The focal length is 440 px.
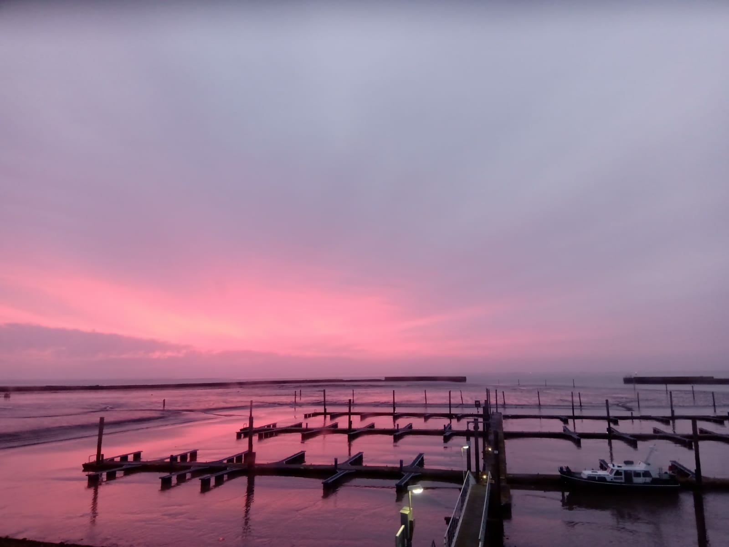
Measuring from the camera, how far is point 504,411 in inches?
2281

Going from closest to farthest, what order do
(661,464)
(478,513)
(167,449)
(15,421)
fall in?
(478,513)
(661,464)
(167,449)
(15,421)

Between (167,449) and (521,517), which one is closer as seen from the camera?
(521,517)

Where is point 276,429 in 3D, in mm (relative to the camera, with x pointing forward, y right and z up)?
(42375, -8368, -14845)

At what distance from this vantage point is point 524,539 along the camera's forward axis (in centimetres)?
1669

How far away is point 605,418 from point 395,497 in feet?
118

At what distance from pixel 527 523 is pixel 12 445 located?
43.1 meters

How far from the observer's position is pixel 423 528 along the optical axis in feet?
57.9

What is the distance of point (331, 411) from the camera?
205 ft

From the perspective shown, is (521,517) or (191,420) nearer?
(521,517)

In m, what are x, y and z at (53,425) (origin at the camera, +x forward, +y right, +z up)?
(51.69, -36.24, -17.74)

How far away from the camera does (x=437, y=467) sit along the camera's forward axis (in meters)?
27.3

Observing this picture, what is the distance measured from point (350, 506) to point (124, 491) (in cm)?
1201

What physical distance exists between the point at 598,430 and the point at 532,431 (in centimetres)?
839

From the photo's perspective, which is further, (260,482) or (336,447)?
(336,447)

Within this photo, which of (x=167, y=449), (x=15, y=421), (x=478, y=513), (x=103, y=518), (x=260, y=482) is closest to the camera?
(x=478, y=513)

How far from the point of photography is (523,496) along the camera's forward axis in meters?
22.0

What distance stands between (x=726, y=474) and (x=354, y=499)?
22792 mm

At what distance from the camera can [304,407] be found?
73.6 m

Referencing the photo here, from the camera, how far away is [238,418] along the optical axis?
189ft

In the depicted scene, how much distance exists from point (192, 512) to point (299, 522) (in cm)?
512

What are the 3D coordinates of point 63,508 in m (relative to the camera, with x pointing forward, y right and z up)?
(20.22, -13.70, -10.67)

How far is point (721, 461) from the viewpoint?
99.0 ft
